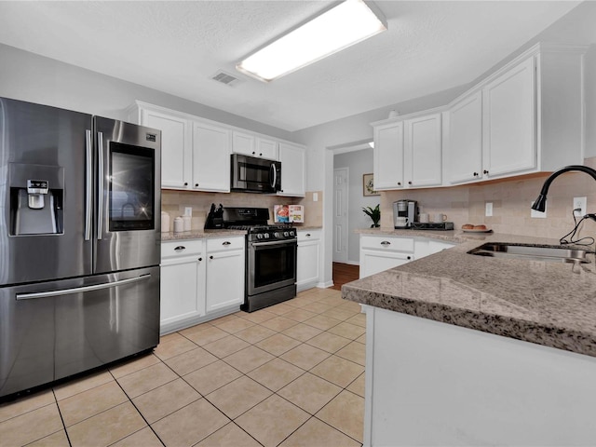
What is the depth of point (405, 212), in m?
3.260
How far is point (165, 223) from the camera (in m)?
2.918
